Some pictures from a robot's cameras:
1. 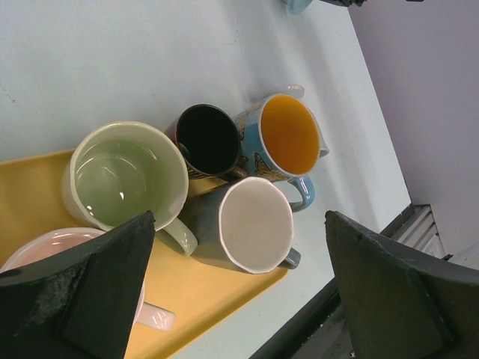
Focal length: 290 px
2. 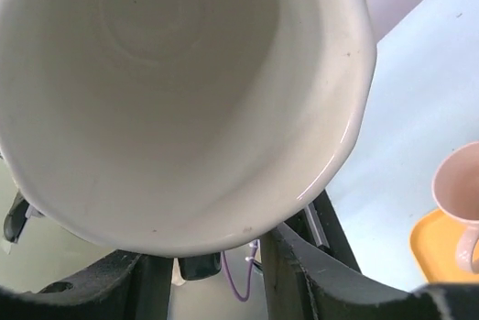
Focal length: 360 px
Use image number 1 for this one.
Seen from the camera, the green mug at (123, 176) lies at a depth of 291 millimetres.
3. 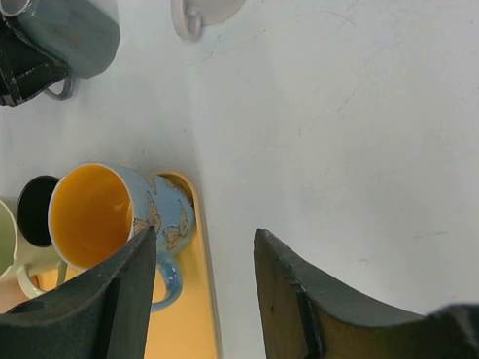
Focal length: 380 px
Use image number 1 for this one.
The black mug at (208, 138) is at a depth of 296 millimetres.
